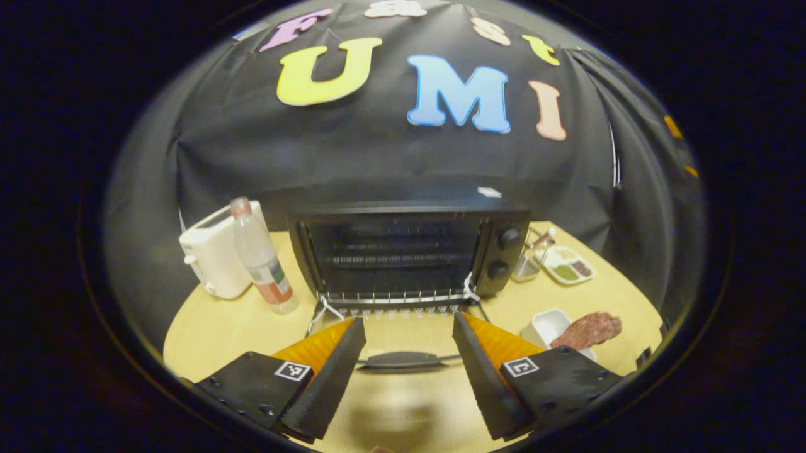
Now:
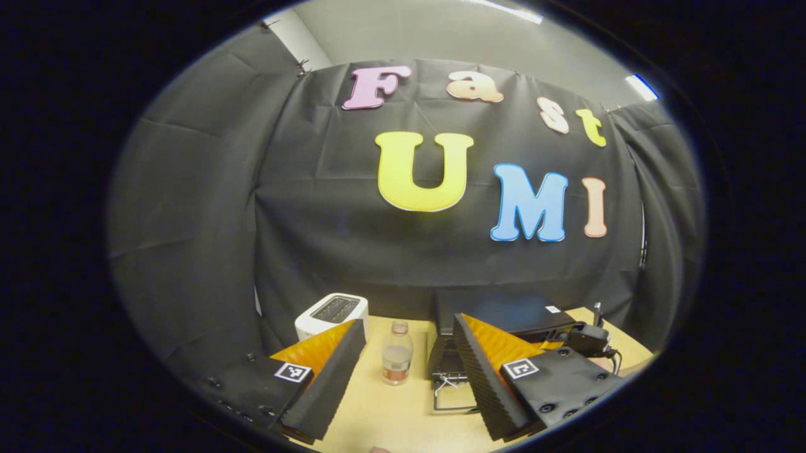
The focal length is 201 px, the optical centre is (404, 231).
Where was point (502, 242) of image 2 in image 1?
[424, 128]
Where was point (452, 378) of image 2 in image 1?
[331, 300]
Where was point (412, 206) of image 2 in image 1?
[309, 99]
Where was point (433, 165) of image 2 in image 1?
[335, 64]
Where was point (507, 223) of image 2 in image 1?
[429, 106]
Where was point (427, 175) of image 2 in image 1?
[327, 72]
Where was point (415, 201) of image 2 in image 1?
[312, 94]
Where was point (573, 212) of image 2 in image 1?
[519, 107]
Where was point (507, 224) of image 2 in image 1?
[429, 108]
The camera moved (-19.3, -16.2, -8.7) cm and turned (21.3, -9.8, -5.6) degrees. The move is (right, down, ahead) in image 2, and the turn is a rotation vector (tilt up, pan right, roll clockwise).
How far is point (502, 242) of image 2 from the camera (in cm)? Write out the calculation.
Same point in image 1: (424, 128)
Lens distortion: too large to triangulate
Estimated depth ≈ 66.5 cm
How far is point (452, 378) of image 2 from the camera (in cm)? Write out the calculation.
Same point in image 1: (331, 300)
Lens distortion: too large to triangulate
Estimated depth ≈ 32.6 cm
